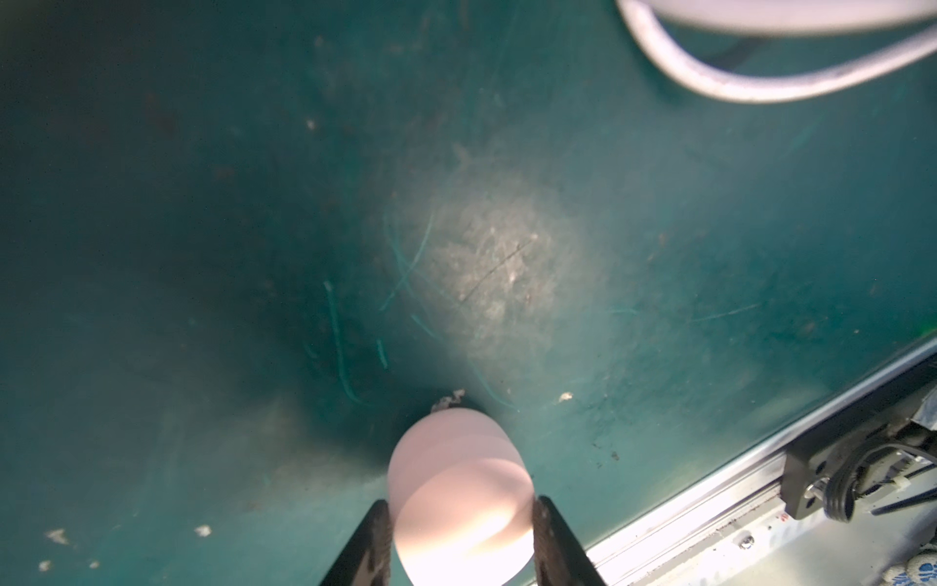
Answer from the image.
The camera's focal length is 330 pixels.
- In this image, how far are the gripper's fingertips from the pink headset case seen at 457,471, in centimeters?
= 2.1
